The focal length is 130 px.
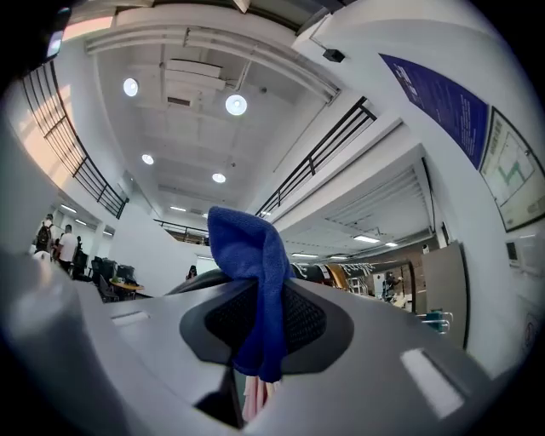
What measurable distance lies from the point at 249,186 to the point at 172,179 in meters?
3.484

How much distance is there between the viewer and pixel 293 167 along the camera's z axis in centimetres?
311.8

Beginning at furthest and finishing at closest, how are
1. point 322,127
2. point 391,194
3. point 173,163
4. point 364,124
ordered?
point 173,163 > point 322,127 > point 391,194 > point 364,124

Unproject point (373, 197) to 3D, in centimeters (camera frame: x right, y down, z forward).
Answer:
(159.0, -30.3, 171.8)

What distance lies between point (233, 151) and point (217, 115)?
1263 millimetres

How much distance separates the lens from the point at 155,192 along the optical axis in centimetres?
525.3

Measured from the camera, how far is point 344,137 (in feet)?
5.296

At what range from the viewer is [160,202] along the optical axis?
5921 mm

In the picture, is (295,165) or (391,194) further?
(295,165)

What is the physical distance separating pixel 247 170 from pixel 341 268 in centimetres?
499.6

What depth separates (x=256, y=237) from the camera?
103 millimetres

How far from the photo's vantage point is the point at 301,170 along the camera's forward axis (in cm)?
260.7

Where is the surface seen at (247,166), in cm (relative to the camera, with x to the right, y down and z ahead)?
(-92.9, -184.2, 453.0)

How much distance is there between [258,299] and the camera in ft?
0.313

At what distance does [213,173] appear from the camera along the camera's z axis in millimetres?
4700

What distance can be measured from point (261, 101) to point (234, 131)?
1158mm

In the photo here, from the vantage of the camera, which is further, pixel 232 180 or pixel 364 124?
pixel 232 180
